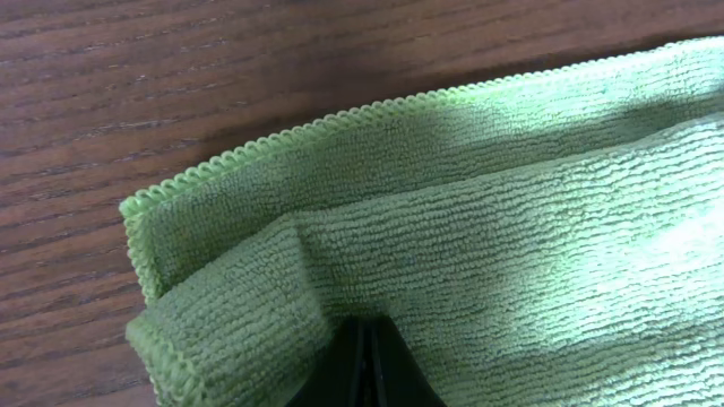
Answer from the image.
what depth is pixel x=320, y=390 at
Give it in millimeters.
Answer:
Around 59 millimeters.
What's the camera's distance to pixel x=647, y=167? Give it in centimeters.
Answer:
Its depth is about 9.3 centimeters.
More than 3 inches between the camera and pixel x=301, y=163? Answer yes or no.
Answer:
Yes.
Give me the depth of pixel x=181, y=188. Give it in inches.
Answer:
Roughly 3.5 inches.
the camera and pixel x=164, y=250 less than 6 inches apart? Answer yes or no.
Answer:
Yes.
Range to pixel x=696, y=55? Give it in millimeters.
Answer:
Around 107 millimeters.
